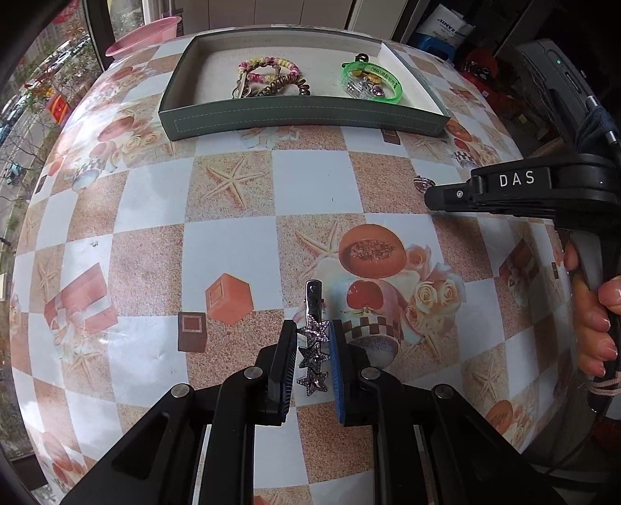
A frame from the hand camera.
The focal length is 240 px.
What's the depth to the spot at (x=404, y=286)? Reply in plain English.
The estimated depth of the spot at (x=404, y=286) from the camera is 16.6cm.
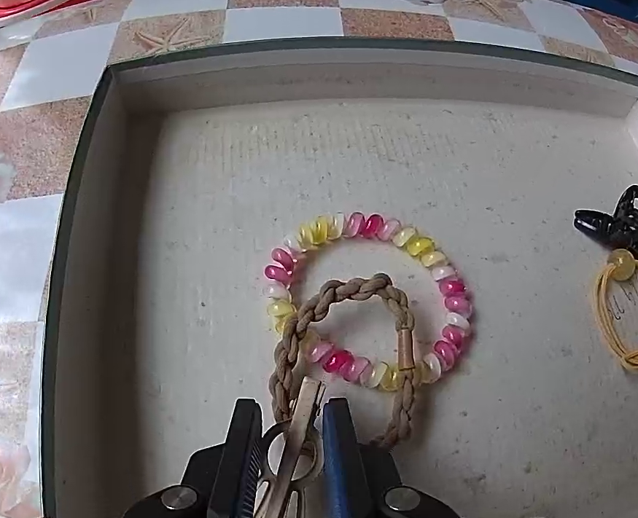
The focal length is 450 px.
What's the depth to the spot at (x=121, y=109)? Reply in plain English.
The estimated depth of the spot at (x=121, y=109) from the camera is 18.3cm.
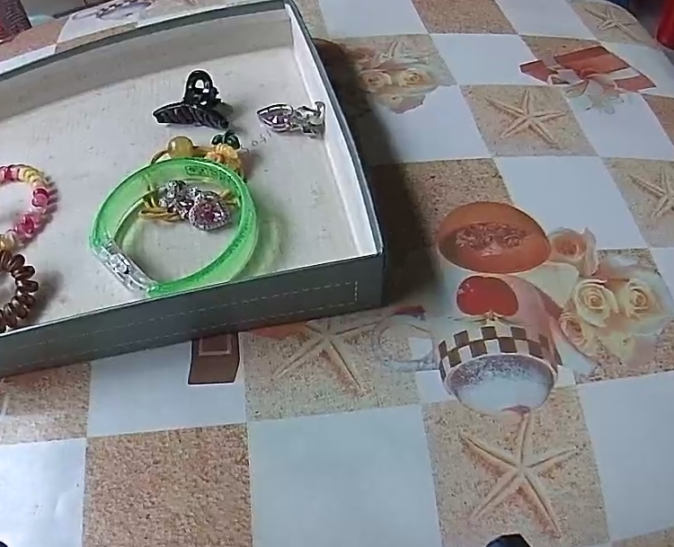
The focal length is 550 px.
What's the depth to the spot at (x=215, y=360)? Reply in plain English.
The estimated depth of the spot at (x=215, y=360) from the camera is 21.6cm.
